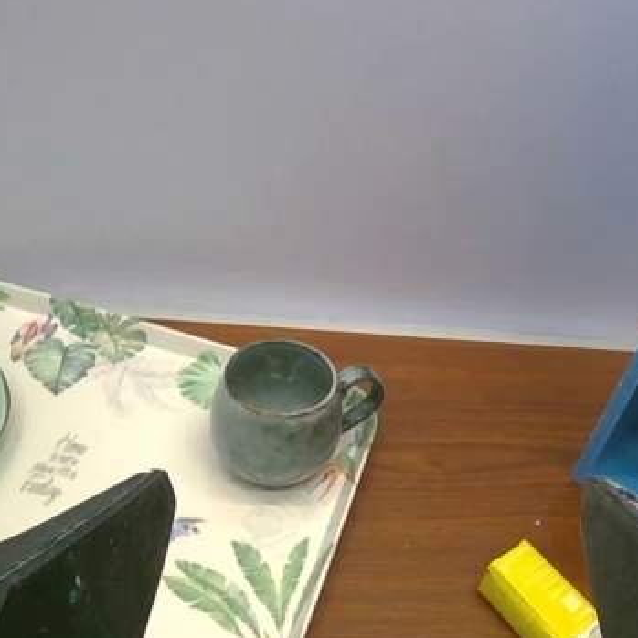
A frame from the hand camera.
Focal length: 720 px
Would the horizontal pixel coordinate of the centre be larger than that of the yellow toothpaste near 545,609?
no
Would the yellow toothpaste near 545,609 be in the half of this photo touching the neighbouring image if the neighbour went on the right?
yes
